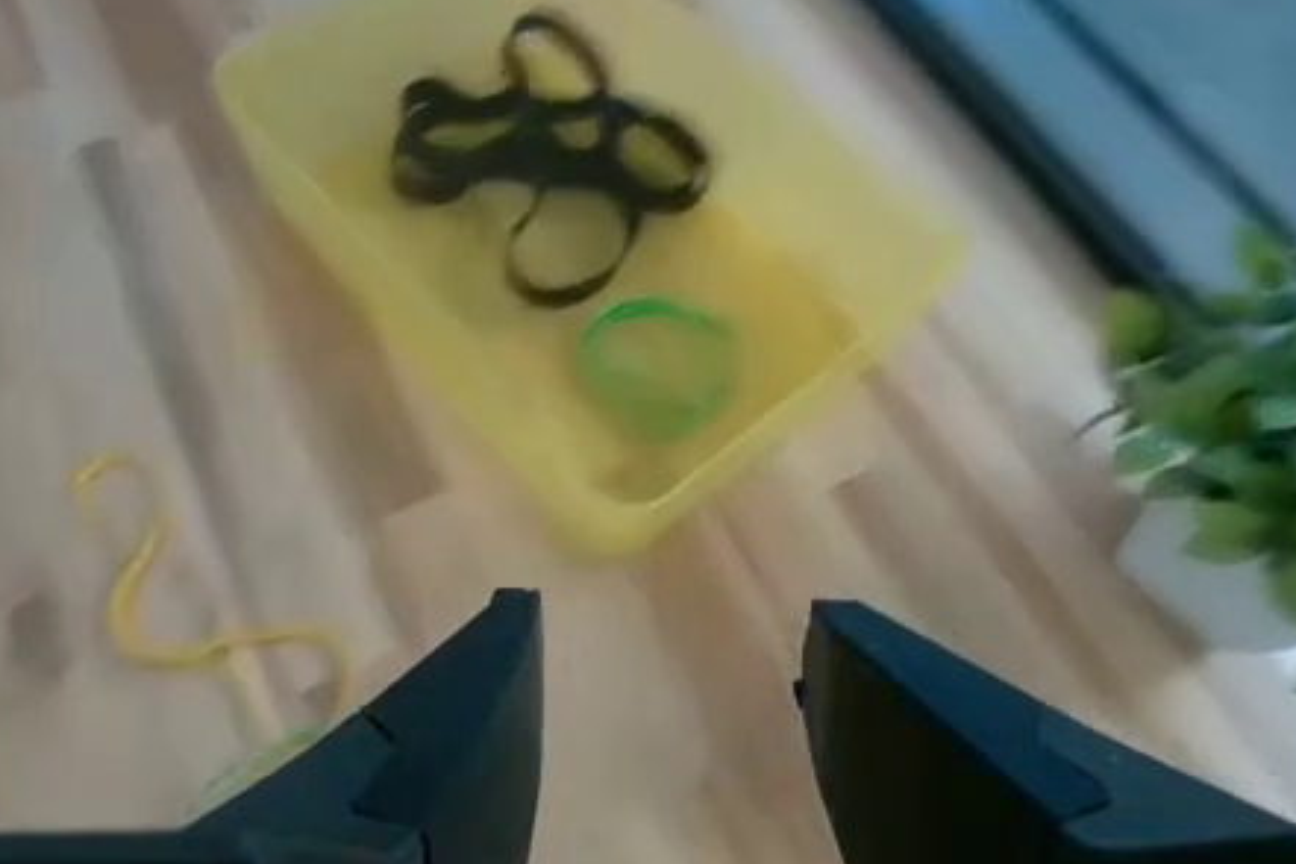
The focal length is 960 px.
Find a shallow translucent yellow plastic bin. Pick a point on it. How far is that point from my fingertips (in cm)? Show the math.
Where the fingertips would meet: at (687, 623), depth ≈ 10.9 cm
Shallow translucent yellow plastic bin: at (815, 251), depth ≈ 42.3 cm
Ahead = object depth - fingertip depth = 42.3 - 10.9 = 31.4 cm
Right of the fingertips ≈ 8.7 cm
Down from the fingertips ≈ -11.1 cm
Total distance = √(ahead² + right² + down²) = √(31.4² + 8.7² + (-11.1)²) = 34.4 cm
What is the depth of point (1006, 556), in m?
0.375
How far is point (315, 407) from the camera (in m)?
0.375
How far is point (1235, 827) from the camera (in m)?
0.056
